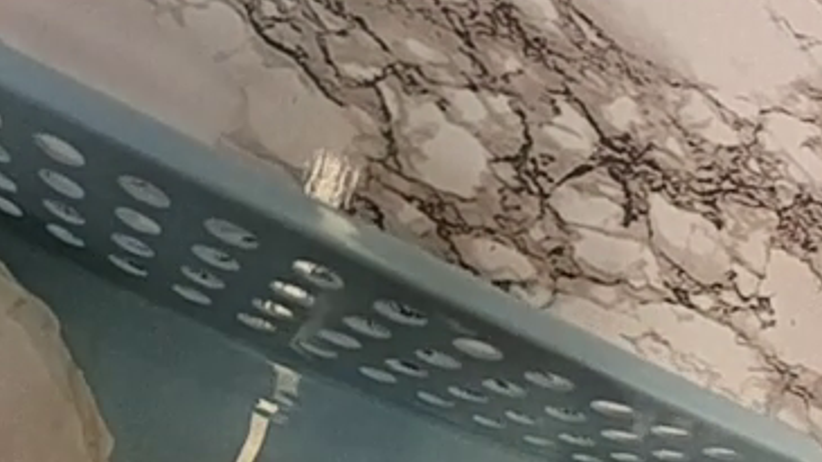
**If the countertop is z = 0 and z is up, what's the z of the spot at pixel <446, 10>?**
It's 0.000 m up.

